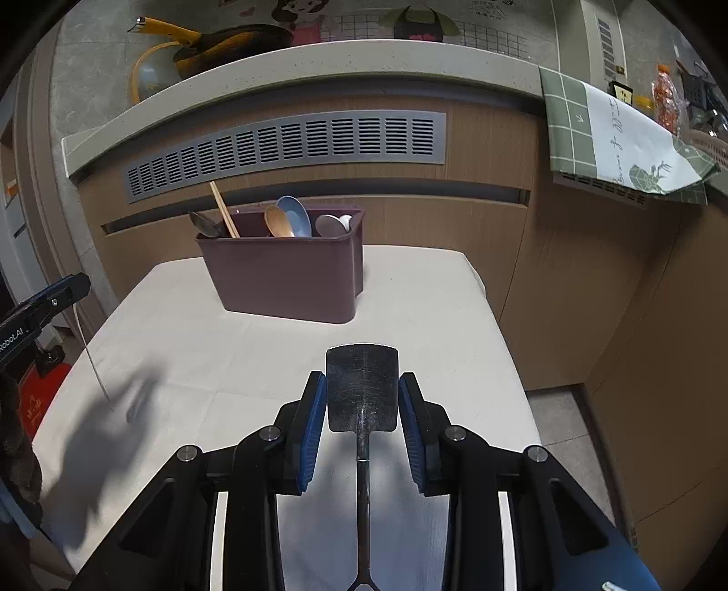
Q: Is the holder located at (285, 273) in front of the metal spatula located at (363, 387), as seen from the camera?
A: no
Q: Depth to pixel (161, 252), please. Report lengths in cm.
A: Roughly 46.2 cm from the viewpoint.
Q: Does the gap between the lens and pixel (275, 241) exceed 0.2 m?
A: yes
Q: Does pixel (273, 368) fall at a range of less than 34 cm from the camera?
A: yes
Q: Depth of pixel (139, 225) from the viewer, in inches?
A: It's about 17.1 in away.
